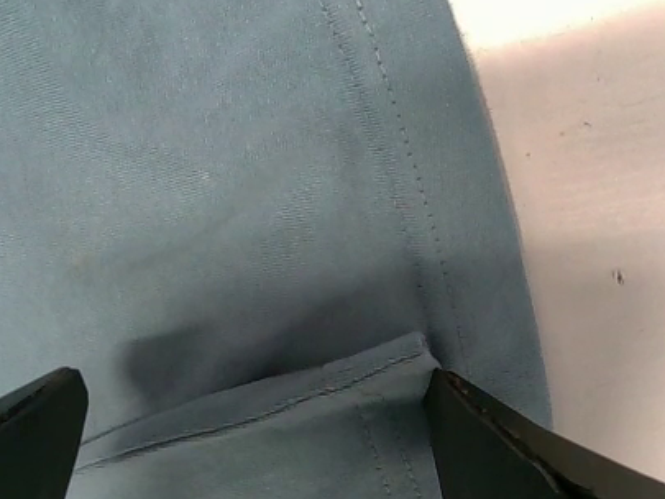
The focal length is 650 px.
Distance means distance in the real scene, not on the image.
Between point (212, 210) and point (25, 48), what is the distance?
55 mm

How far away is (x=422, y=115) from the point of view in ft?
0.45

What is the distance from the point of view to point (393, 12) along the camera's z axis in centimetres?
13.1

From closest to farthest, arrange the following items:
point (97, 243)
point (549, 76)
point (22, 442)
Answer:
point (22, 442), point (549, 76), point (97, 243)

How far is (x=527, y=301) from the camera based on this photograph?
143 mm

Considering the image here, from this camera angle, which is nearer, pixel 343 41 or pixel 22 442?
pixel 22 442

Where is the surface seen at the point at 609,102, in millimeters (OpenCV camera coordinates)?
(53, -28, 131)

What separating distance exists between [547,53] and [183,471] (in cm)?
13.0

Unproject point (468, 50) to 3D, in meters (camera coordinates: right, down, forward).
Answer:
(0.026, -0.038, 0.131)

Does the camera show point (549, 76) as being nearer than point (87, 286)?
Yes

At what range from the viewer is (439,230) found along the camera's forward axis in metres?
0.14

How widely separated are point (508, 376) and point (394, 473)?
37 millimetres

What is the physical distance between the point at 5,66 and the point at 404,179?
93 millimetres

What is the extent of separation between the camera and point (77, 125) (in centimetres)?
14.6

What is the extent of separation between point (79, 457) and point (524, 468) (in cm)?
12.4

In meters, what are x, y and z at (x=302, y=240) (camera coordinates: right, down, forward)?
(-0.007, -0.002, 0.144)

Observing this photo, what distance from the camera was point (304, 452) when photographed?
15.7 cm

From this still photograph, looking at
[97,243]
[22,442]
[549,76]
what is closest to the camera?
[22,442]

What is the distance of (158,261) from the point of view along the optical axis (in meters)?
0.15

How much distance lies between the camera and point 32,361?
0.16 metres

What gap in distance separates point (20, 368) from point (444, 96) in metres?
0.13

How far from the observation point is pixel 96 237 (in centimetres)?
15.1
